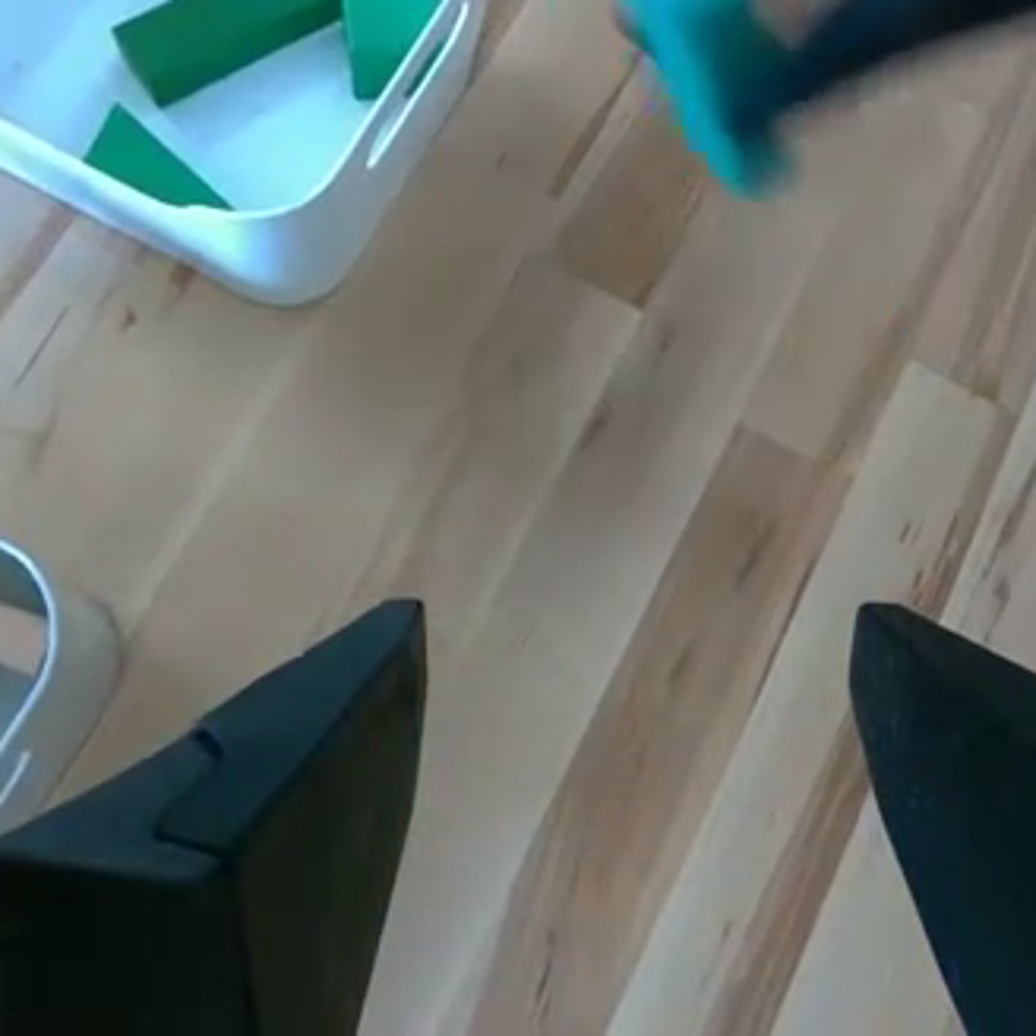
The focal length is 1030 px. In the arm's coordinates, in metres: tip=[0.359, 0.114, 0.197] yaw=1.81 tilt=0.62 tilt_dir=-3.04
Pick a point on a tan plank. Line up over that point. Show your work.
Tan plank: at (642, 772)
Going straight down, the gripper lands at: (532, 719)
Gap right in the image ≈ 0.033 m
Gap up in the image ≈ -0.015 m
Image right, in the arm's axes = (cos(yaw), sin(yaw)) = (cos(1.81), sin(1.81)) = (-0.237, 0.972)
Image up, in the arm's axes = (-sin(yaw), cos(yaw)) = (-0.972, -0.237)
Move = gap right × image right + gap up × image up = 0.033 × (-0.237, 0.972) + (-0.015) × (-0.972, -0.237) = (0.007, 0.036) m
Target = tip + move = (0.359, 0.114) + (0.007, 0.036) = (0.366, 0.150) m
Distance to move = √(0.007² + 0.036²) = 0.037 m
Lined up before the move (within 0.02 m)? 0.037 ≥ 0.02, so no
